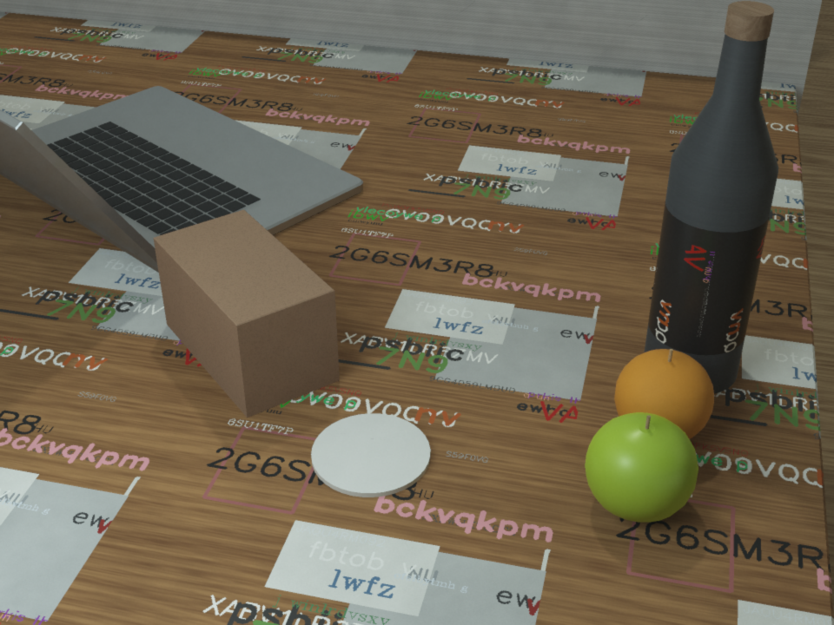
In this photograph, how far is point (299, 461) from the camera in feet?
2.74

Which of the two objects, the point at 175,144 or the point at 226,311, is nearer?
the point at 226,311

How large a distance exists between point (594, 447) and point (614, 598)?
0.332 ft

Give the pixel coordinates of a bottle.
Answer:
[718,210]

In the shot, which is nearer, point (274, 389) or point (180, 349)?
point (274, 389)

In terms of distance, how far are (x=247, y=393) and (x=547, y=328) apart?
10.62 inches

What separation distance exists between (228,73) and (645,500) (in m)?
0.90

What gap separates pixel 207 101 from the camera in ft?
4.46

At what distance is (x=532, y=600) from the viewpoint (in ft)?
2.38

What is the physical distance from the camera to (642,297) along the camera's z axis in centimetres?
101.2

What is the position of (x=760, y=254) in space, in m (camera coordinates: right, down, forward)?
(0.256, -0.043, 0.844)

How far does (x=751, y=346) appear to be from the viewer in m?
0.95

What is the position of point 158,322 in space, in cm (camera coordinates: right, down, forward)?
(-22.4, 0.9, 98.1)

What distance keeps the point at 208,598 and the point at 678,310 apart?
0.40m

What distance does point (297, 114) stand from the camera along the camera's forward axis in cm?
133.0

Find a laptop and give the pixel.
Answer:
[165,170]

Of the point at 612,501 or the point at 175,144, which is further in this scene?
the point at 175,144

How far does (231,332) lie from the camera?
839 mm

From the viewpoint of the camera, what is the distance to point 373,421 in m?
0.87
